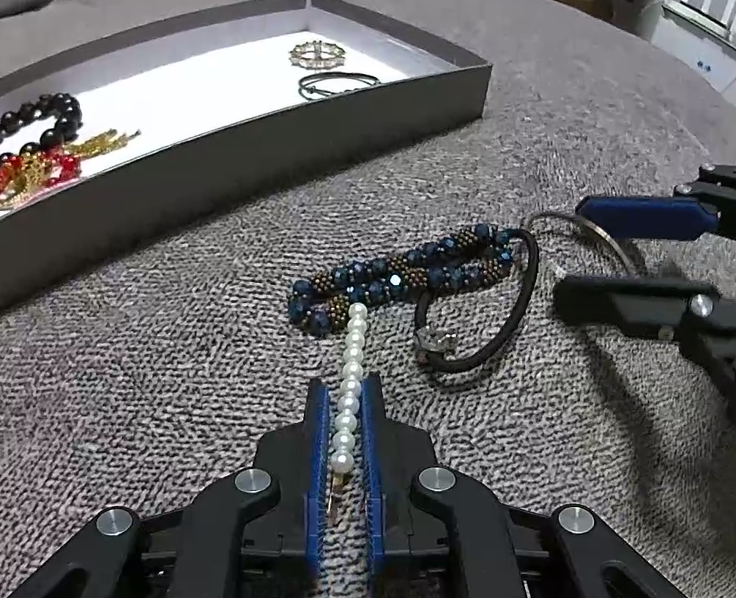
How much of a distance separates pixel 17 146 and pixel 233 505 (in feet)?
0.847

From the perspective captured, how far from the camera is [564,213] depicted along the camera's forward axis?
0.178 meters

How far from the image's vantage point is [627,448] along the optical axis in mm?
118

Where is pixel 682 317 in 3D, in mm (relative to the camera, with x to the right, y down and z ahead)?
(91, 6, 108)

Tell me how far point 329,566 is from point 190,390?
2.34 inches

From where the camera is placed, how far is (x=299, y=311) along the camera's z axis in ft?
0.447

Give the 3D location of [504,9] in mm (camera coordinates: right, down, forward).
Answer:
(190, -388, 501)

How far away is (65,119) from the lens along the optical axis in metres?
0.202

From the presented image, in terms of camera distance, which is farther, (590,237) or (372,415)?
(590,237)

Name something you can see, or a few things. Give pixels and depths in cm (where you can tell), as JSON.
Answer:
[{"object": "shallow grey tray", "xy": [230, 165], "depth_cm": 15.9}, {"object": "gold chain", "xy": [105, 142]}, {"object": "round gold-toned ornament", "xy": [316, 54], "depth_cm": 27.7}, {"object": "white pearl strand", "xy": [351, 378]}, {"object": "blue beaded bracelet", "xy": [406, 268]}, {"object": "black cord bracelet", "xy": [507, 330]}]

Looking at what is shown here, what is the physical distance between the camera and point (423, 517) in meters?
0.073

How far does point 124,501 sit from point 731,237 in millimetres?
227

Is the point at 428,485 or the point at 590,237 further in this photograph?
the point at 590,237

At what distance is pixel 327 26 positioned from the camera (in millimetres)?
312

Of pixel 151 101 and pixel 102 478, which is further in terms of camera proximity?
pixel 151 101

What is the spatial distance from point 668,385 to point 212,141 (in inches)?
7.32

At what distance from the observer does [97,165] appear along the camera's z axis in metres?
0.190

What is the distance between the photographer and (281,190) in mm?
178
